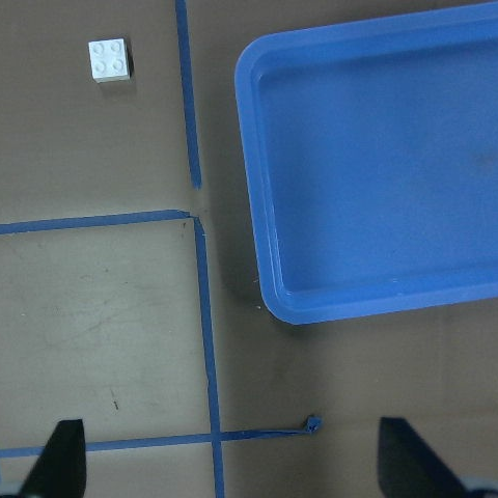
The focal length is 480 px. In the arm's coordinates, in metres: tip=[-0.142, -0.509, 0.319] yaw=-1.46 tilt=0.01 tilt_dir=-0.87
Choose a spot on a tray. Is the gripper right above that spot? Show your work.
Tray: at (384, 125)
Where the gripper would land: (209, 272)
Gap right in the picture ≈ 0.170 m
Gap up in the picture ≈ 0.140 m
Picture right, in the arm's axes = (cos(yaw), sin(yaw)) = (cos(-1.46), sin(-1.46)) = (0.111, -0.994)
Picture up, in the arm's axes = (-sin(yaw), cos(yaw)) = (0.994, 0.111)
Move = gap right · picture right + gap up · picture up = 0.170 · (0.111, -0.994) + 0.140 · (0.994, 0.111) = (0.158, -0.153) m
Target = tip + move = (-0.142, -0.509) + (0.158, -0.153) = (0.016, -0.662) m
Length of the move = √(0.158² + (-0.153)²) = 0.220 m
Lined up (within 0.02 m)? 0.220 ≥ 0.02, so no
